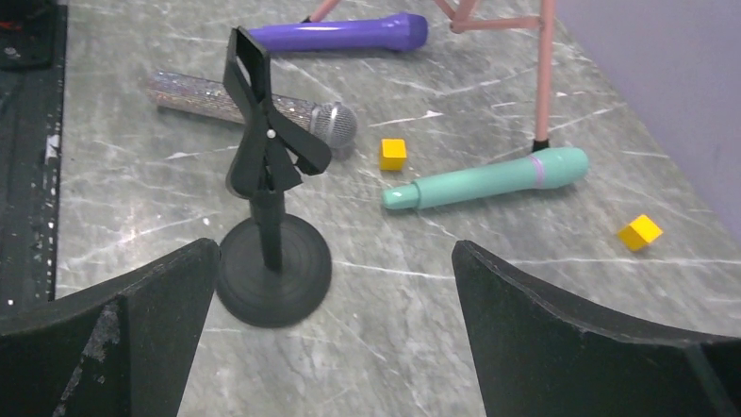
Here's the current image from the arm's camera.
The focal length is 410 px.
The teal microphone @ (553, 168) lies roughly 37 cm from the fingertips.
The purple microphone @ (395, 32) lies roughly 45 cm from the fingertips.
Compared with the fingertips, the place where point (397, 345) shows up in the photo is lower.
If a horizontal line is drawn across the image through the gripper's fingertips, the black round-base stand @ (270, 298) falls below it.
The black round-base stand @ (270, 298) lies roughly 23 cm from the fingertips.
